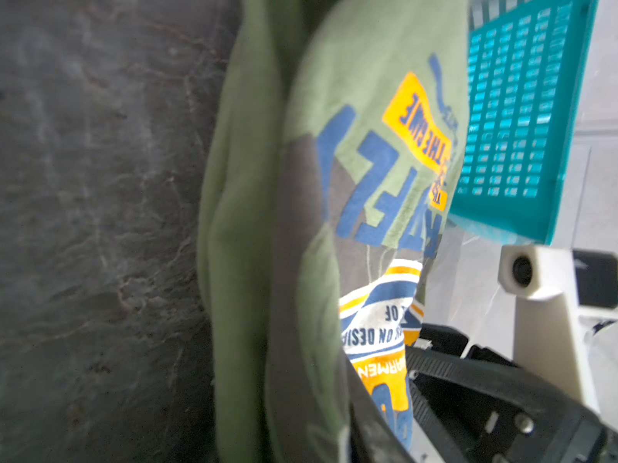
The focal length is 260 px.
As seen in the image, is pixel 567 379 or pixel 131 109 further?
pixel 567 379

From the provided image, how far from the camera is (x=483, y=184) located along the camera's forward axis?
27.2cm

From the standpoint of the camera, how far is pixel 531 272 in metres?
0.161

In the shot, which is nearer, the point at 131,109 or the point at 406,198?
the point at 131,109

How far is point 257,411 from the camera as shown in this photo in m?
0.067

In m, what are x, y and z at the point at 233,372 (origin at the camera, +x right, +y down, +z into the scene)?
(-0.020, 0.034, 0.067)

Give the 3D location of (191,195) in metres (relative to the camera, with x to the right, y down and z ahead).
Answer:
(-0.038, -0.011, 0.080)

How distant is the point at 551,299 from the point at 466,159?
0.169m

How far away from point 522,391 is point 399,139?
0.415 feet

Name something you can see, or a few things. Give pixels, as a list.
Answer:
- green cloth (360,80)

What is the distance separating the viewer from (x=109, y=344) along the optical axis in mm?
68

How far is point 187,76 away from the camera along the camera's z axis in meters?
0.073

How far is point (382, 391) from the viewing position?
0.103m

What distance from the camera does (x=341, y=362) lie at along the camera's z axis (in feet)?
0.218

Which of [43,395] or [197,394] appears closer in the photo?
[43,395]

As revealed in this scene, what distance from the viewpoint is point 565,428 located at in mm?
120

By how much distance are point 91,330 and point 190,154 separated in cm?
5.2

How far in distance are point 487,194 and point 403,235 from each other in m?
0.218
